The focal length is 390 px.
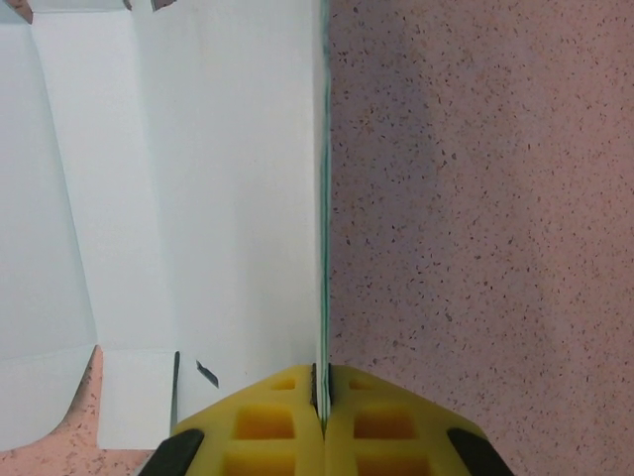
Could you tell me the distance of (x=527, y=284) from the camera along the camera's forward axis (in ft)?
0.95

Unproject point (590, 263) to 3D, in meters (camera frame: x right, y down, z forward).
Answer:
(0.222, 0.017, 0.313)

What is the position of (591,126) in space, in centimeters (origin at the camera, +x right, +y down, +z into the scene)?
(21.8, -9.2, 30.6)

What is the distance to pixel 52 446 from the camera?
18.3 cm

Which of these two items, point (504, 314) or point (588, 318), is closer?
point (504, 314)

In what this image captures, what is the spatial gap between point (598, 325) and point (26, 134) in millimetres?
410

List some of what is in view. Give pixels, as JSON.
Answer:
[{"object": "pale panel", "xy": [198, 197]}]

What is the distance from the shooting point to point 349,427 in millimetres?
64

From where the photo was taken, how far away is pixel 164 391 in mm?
194

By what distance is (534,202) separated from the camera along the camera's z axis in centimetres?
28.8

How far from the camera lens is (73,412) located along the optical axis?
18.6cm

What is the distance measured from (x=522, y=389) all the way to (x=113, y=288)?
0.29 m

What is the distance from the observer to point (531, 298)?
0.955 ft

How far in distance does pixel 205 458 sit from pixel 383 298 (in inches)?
7.80

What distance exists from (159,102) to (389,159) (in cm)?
13.5

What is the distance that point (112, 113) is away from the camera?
0.583ft

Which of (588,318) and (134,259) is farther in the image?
(588,318)

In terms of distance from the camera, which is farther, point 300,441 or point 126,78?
point 126,78
